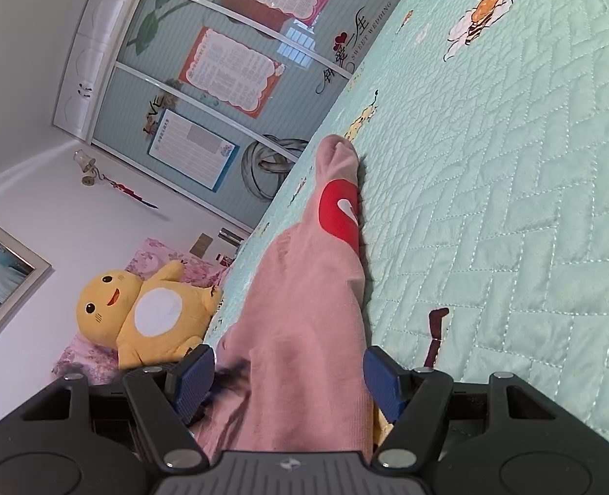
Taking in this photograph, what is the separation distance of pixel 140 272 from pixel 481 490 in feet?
6.329

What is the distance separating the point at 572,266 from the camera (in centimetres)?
8.8

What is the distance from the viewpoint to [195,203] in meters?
2.702

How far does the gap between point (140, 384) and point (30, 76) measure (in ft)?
9.479

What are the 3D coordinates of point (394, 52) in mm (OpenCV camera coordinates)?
(183, -394, 644)

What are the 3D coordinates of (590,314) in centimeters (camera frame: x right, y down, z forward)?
(7.7, 1.7, 7.4)

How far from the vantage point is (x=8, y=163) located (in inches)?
75.09

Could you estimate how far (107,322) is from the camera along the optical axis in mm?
1281

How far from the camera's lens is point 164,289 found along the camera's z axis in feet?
4.681

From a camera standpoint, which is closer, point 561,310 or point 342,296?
point 561,310

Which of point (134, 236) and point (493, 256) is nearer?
point (493, 256)

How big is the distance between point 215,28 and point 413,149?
226.7 cm

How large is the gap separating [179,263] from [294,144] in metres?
1.225

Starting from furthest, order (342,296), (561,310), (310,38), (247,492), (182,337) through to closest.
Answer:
(310,38), (182,337), (342,296), (561,310), (247,492)

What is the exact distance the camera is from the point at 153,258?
1.862 m

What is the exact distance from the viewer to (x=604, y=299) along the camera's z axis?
2.81 inches

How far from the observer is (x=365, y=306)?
20.7 cm

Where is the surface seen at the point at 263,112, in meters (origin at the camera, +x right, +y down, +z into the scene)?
(-0.268, -0.902, 2.292)

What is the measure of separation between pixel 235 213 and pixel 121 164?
1.009 metres

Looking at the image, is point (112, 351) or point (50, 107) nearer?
point (112, 351)

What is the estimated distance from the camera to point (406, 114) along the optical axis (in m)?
0.358

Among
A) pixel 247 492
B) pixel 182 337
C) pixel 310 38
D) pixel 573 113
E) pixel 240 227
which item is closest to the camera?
pixel 247 492
